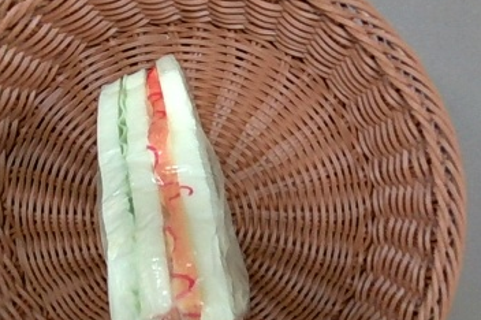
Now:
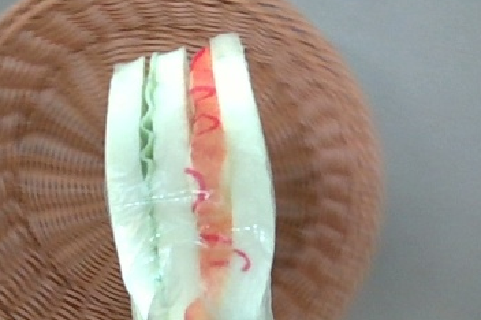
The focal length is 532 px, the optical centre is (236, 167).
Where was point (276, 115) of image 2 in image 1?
[330, 140]
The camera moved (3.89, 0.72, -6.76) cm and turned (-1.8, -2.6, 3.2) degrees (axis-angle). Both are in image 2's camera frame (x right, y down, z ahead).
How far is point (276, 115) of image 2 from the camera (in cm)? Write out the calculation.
In image 1: (330, 140)
Lens distortion: small
With the camera's turn undone = (330, 140) rotated by (1.8, 2.6, -3.2) degrees = (353, 117)
Shift in x = 353 − 276 = 77 px
Pixels from centre = 353 − 236 = 117 px
Depth = (focal length × move right − pixels from centre × move ahead) / shift = (532 × 3.89 − 117 × (-6.76)) / 77 = (2069.48 − (-790.92)) / 77 = 2860.4 / 77 = 37.1 cm
